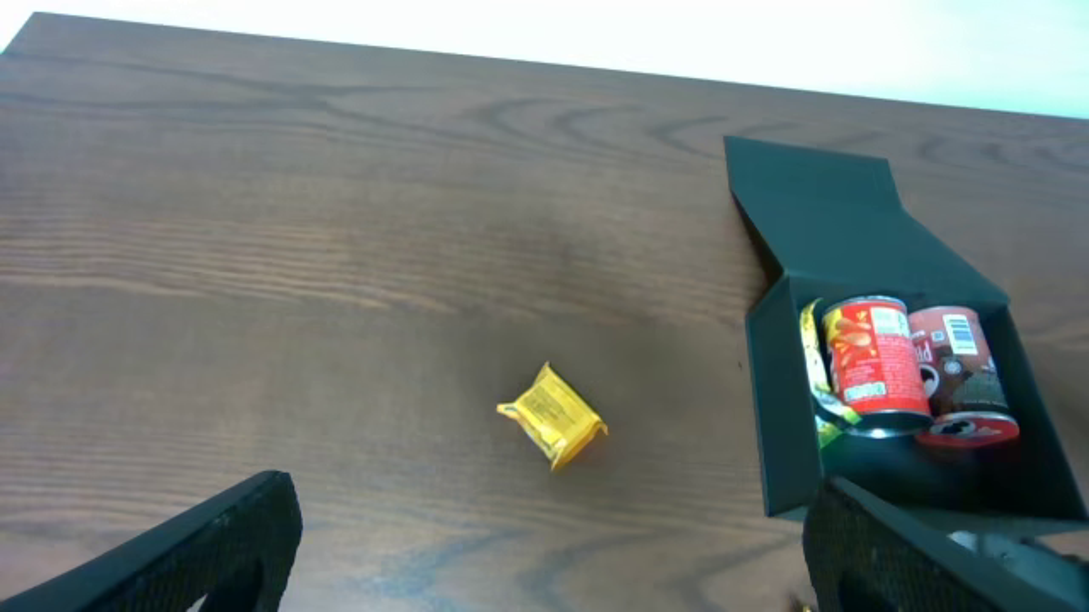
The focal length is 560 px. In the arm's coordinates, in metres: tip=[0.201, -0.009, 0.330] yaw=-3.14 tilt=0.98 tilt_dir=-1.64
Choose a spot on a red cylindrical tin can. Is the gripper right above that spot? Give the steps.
Red cylindrical tin can: pixel (868, 334)
Where the gripper would land: (490, 591)
Offset right in the picture ≈ 0.294 m
Offset up in the picture ≈ 0.188 m
Picture right, in the arm's axes = (cos(yaw), sin(yaw)) = (cos(-3.14), sin(-3.14)) = (-1.000, -0.002)
Picture up, in the arm's axes = (-sin(yaw), cos(yaw)) = (0.002, -1.000)
Move = offset right · picture right + offset up · picture up = 0.294 · (-1.000, -0.002) + 0.188 · (0.002, -1.000) = (-0.294, -0.189) m
Goal = tip + move = (0.201, -0.009) + (-0.294, -0.189) = (-0.093, -0.198) m
Length of the move = √((-0.294)² + (-0.189)²) = 0.350 m
Lined up (within 0.02 m)? 0.350 ≥ 0.02, so no
